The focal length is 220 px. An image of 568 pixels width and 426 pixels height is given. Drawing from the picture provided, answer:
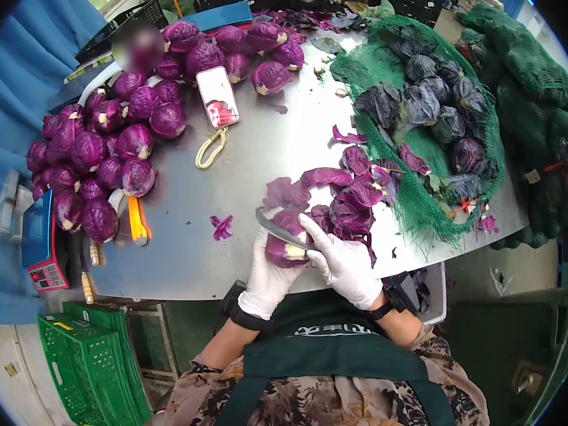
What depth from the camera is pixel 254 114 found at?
52.2cm

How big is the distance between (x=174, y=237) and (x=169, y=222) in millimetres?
40

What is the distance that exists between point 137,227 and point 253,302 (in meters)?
0.343

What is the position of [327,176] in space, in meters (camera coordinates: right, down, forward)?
(0.095, -0.079, 0.460)

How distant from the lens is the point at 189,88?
0.575m

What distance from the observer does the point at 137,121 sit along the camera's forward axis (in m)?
0.452

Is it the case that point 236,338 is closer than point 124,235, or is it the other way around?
point 236,338

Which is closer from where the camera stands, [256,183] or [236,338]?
[236,338]

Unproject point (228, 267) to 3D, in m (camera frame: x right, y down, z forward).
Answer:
(-0.114, 0.114, 0.431)

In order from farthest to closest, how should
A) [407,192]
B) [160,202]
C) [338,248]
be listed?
1. [160,202]
2. [407,192]
3. [338,248]

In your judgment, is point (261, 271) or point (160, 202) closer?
point (261, 271)

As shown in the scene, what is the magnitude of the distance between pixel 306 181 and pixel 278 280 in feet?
0.730

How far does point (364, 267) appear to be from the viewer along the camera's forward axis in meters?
0.305

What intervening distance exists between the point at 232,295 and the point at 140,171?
1.105 ft

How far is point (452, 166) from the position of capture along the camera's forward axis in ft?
1.549

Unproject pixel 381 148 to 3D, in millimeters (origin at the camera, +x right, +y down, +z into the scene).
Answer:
(220, -143, 440)

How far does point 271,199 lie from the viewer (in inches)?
17.83

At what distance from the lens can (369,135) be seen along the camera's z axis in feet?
1.502

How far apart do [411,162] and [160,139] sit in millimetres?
672

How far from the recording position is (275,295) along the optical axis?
314mm

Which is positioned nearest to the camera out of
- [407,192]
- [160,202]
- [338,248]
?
[338,248]

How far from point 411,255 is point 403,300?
0.621ft

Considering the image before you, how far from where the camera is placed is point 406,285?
27.3 cm
